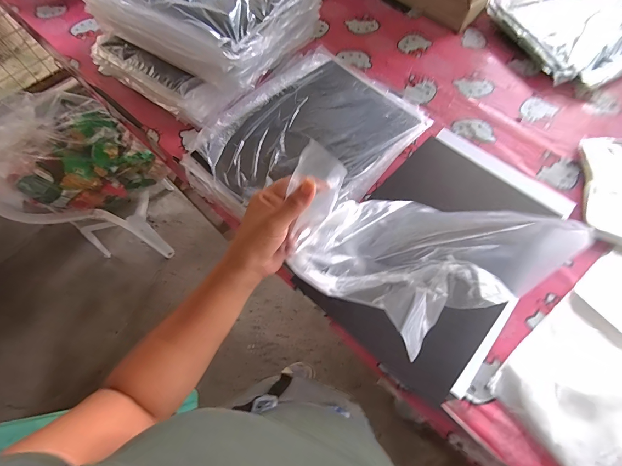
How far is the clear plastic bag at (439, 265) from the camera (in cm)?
34.0
